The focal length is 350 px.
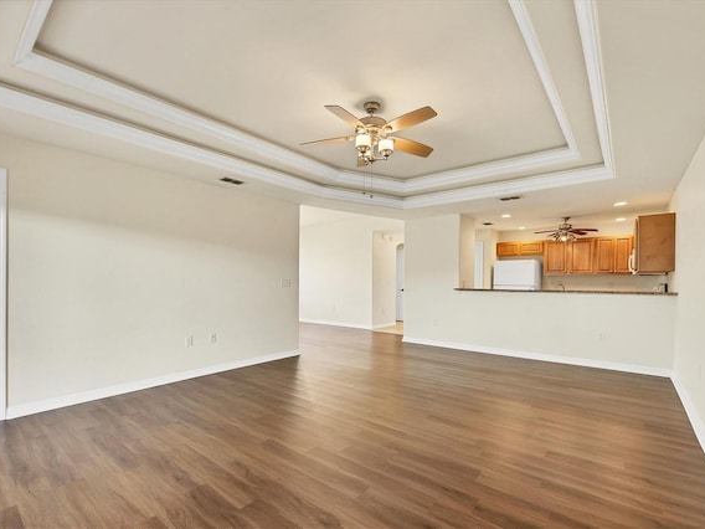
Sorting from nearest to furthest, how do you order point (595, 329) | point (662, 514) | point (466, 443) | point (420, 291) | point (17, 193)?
point (662, 514) → point (466, 443) → point (17, 193) → point (595, 329) → point (420, 291)

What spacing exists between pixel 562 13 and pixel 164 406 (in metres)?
4.17

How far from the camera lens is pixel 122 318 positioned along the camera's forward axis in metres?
3.80

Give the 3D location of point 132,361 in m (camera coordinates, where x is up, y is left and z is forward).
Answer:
(-1.05, 2.37, 3.88)

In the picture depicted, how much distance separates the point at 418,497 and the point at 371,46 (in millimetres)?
2720

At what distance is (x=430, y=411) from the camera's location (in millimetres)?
3228

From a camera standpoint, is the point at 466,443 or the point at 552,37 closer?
the point at 552,37

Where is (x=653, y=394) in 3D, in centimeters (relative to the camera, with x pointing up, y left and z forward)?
(-139, -322, 366)

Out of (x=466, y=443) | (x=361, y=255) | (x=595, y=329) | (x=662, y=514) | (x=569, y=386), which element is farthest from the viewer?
(x=361, y=255)

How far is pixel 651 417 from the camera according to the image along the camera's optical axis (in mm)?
3049

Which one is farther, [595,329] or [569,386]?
[595,329]

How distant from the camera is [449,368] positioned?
480 cm

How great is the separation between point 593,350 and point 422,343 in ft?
8.81

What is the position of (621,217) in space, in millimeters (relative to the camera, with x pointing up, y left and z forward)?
(896, -5184, 6618)

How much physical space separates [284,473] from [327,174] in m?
3.49

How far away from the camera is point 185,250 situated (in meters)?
4.34

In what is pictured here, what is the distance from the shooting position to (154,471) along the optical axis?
2.29 metres

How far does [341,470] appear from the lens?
2282mm

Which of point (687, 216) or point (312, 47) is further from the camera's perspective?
point (687, 216)

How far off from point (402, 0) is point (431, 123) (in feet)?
5.11

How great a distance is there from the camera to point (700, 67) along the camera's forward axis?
188 cm

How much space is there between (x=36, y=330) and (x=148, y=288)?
3.25 ft

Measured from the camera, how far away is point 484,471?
7.33 feet
